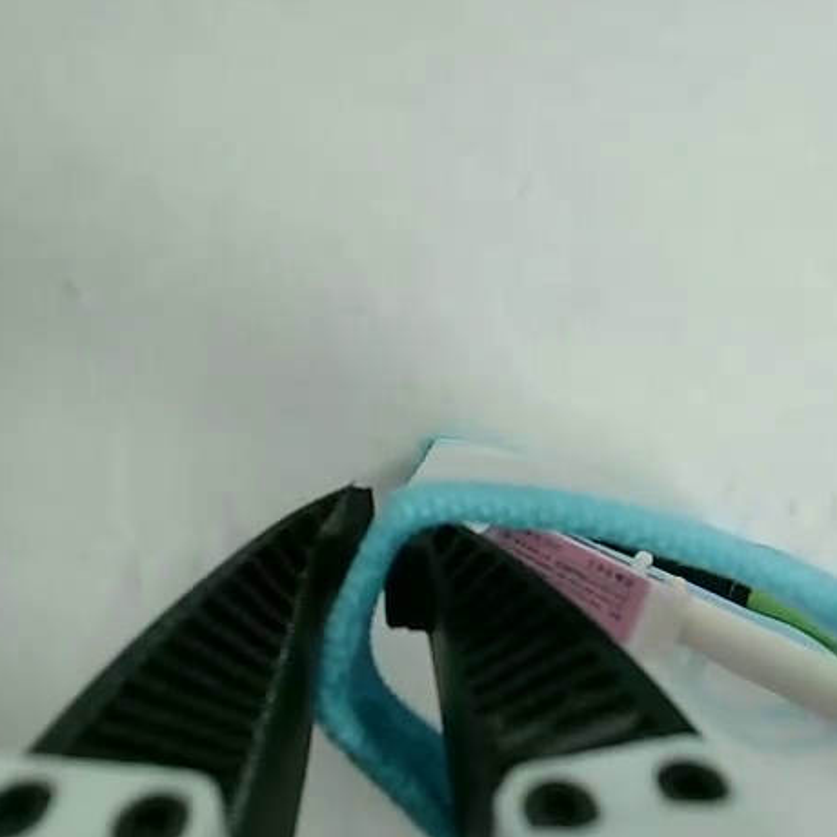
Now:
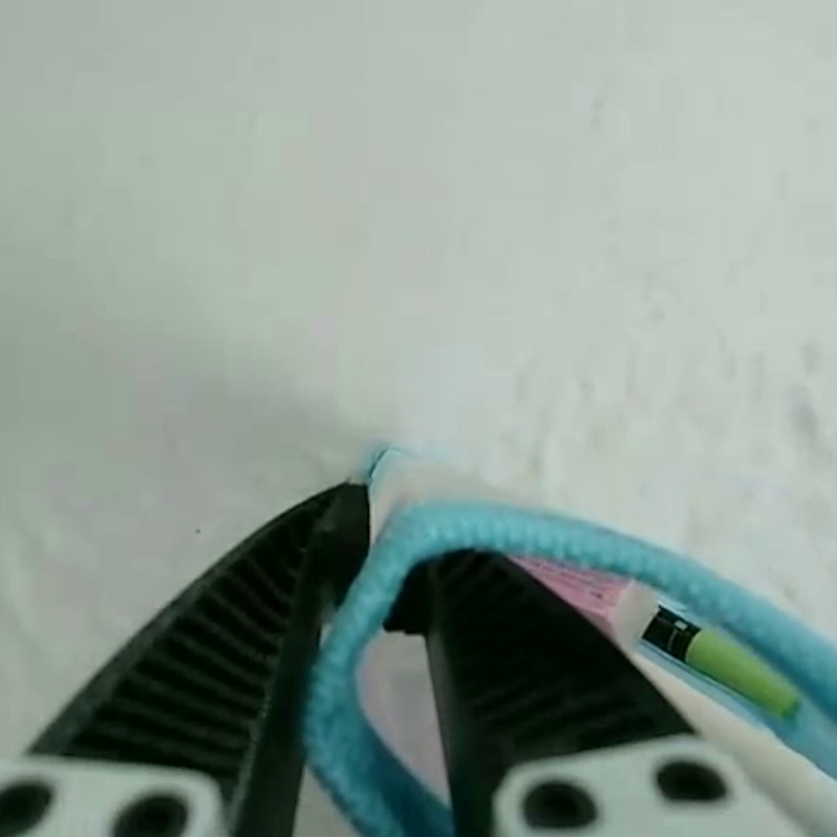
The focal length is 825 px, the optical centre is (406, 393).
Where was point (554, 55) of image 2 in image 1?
[834, 252]
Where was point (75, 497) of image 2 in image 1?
hidden
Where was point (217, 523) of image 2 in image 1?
hidden
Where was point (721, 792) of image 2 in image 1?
on the gripper
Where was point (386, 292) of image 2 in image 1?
[636, 419]
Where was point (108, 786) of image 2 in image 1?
on the gripper
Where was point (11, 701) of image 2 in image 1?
hidden
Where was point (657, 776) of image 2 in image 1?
on the gripper
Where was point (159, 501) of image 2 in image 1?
hidden
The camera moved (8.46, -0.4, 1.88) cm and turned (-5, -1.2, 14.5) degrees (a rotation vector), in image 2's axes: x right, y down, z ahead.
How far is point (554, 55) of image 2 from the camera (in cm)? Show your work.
In image 1: (834, 252)
Lens distortion: small
Corrected for the turn = (834, 252) rotated by (5, 1.2, -14.5) degrees = (807, 66)
Parallax in x = 807 - 554 = 253 px
Pixels from centre = 807 - 406 = 401 px
Depth = (focal length * move right - pixels from centre * move ahead) / parallax = (825 * 8.46 - 401 * 1.88) / 253 = (6979.5 - 753.88) / 253 = 6225.62 / 253 = 24.6 cm
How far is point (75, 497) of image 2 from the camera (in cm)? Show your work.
In image 1: hidden, so can't triangulate
Depth ≈ 25.3 cm
